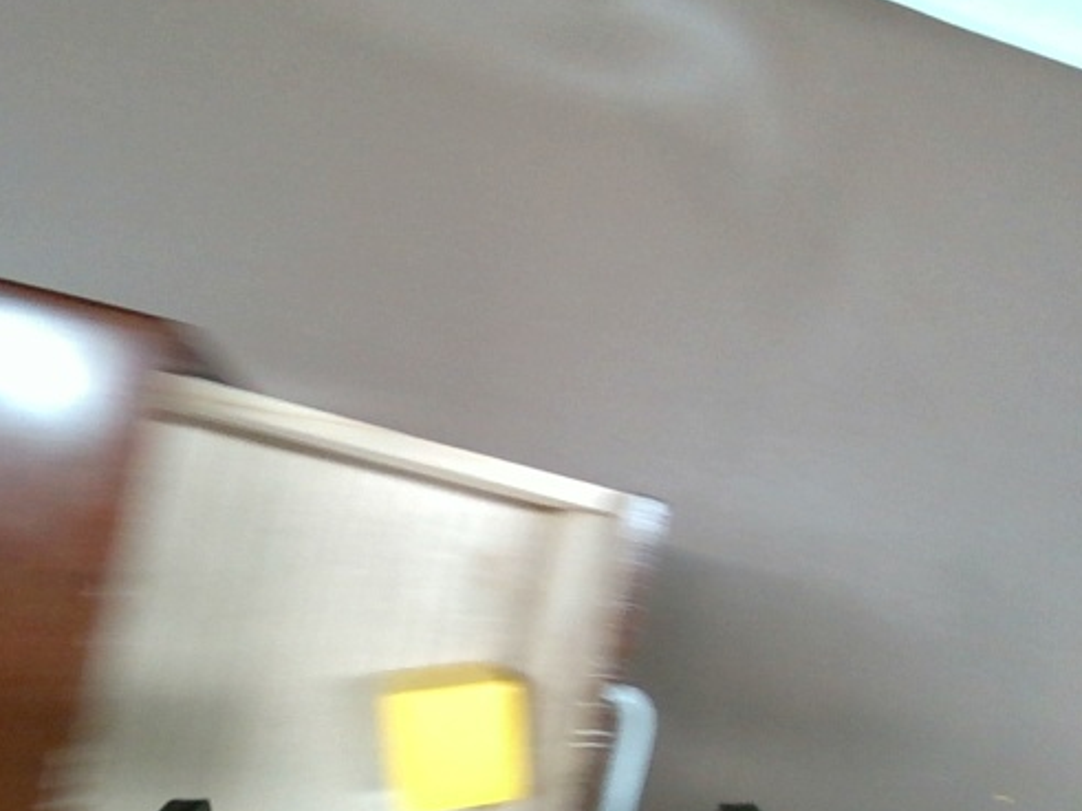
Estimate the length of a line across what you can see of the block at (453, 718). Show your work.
Actual size ≈ 6.0 cm
Edges: (447, 667), (464, 809)
Size in pixels = √((464 - 447)² + (809 - 667)²) = 143 px
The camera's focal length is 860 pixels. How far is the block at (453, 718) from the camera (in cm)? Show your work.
Distance from the camera = focal length × actual size / size in pixels = 860 × 6.0 / 143 = 36.1 cm
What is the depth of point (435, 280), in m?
0.493
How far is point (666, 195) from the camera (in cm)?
51.3
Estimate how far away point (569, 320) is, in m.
0.505
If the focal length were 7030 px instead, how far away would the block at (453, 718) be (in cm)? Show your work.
Distance from the camera = focal length × actual size / size in pixels = 7030 × 6.0 / 143 = 295.0 cm
